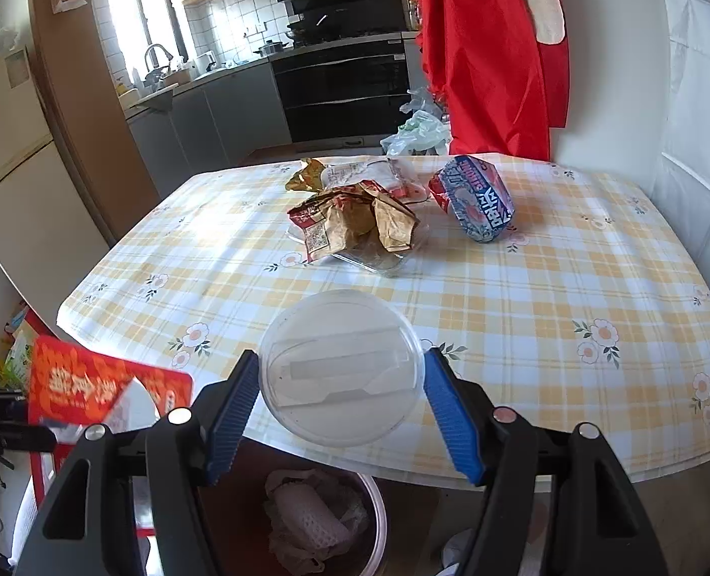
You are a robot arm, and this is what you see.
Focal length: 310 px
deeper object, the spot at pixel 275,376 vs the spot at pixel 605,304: spot at pixel 605,304
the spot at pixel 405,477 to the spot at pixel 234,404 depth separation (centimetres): 13
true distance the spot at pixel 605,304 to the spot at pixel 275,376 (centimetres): 37
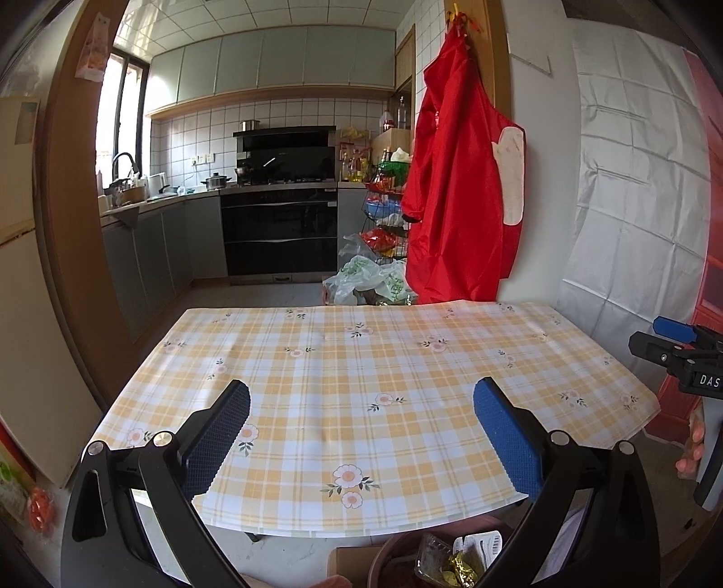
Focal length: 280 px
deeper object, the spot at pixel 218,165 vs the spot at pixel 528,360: spot at pixel 218,165
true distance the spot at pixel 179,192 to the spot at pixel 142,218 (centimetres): 76
